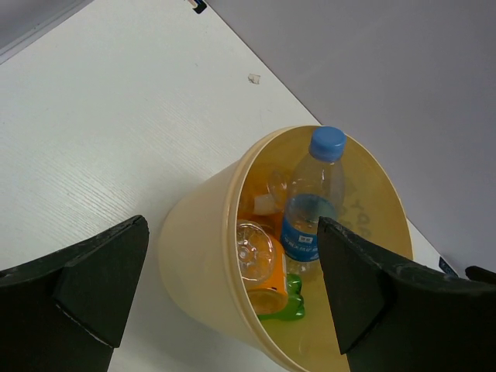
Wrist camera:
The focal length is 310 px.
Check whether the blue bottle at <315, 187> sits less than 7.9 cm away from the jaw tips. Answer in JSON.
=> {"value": false}
